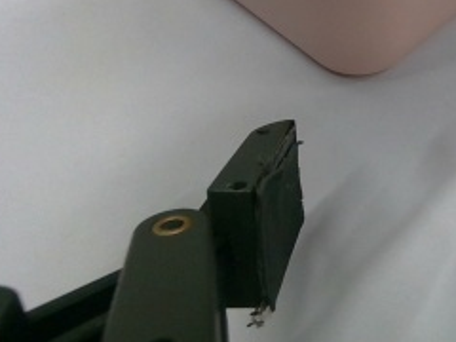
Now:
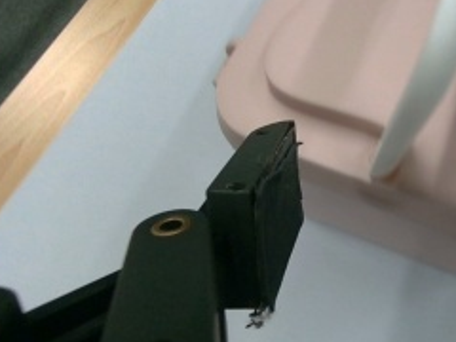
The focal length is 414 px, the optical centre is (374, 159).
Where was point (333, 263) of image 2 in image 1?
[146, 1]
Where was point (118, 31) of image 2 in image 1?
out of view
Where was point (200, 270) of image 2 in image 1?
on the gripper
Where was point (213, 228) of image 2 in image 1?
on the gripper
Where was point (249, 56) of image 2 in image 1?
out of view
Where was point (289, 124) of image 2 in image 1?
on the gripper
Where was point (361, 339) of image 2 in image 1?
[105, 100]
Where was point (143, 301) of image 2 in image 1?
on the gripper
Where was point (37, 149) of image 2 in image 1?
out of view
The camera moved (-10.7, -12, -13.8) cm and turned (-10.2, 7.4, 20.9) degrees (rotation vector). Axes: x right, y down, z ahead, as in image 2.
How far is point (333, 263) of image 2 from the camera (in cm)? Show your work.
Match in image 1: (146, 1)
Lens distortion: small
Without the rotation = (146, 1) rotated by (10.2, -7.4, -20.9) degrees = (-15, 13)
Shift in x = -15 - 333 = -348 px
Pixels from centre = -15 - 374 = -389 px
Depth = (focal length * move right - pixels from centre * move ahead) / shift = (414 * (-10.7) - (-389) * (-13.8)) / (-348) = (-4429.8 - 5368.2) / (-348) = -9798 / (-348) = 28.2 cm
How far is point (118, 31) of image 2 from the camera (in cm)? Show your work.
Match in image 1: out of view, so can't triangulate
Depth ~ 37.6 cm
